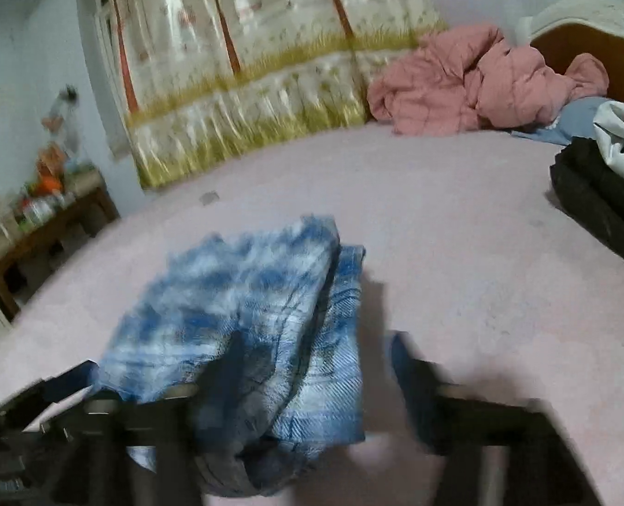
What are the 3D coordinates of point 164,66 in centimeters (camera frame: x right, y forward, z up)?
(-67.3, 95.7, 85.2)

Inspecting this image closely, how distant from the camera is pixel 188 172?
1.217 metres

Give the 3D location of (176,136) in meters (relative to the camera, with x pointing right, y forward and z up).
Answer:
(-0.626, 1.132, 0.543)

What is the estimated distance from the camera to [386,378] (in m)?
0.176

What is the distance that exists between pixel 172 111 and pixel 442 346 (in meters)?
1.360

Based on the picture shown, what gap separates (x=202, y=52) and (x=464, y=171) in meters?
1.211

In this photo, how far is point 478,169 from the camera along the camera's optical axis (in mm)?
437

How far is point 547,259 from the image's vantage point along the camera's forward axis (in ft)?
0.685

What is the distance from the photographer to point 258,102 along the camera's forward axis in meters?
1.107

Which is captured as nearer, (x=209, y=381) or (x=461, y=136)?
(x=209, y=381)

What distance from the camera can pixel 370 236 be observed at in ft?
1.122

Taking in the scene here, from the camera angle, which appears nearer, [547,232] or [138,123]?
[547,232]

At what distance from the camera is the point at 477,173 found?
0.420 metres

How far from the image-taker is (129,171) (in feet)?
4.434

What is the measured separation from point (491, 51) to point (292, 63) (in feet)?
2.486

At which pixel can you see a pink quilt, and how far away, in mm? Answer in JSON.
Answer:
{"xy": [471, 89], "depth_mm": 643}

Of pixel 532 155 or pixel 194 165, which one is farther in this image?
pixel 194 165

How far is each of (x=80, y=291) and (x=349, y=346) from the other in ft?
2.218
